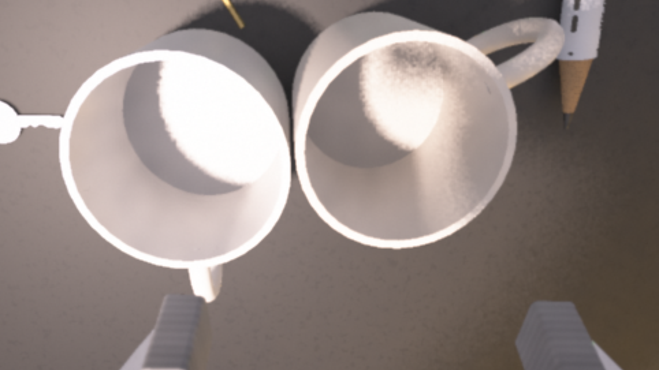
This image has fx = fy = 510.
How much do the fingers need to go left or right to get in line with the marker, in cm? Just the number. Count left as positive. Answer: -11.6
Which way to the key at (8, 120) from the tool tip, left or right? Answer: left
Give me the side offset to the mug at (409, 123), measured from the fingertips. (in cm) Just the number. Positive means left. Answer: -3.8
hmm, the mug at (181, 152)... left of my hand or right? Answer: left
Give the straight-line distance between pixel (97, 333) and the tool tip. (in cm) Just the number. Answer: 28.5
Along the direction of approach, how far does the key at (8, 120) lie ahead of the tips, in cm? Just the number. Answer: 17.4
Side offset from my fingertips to pixel (2, 116), in cm? Just the number. Count left as positive. Answer: 17.8
How far must the fingertips go to be at pixel (70, 118), in cm? Just the number. Answer: 15.0
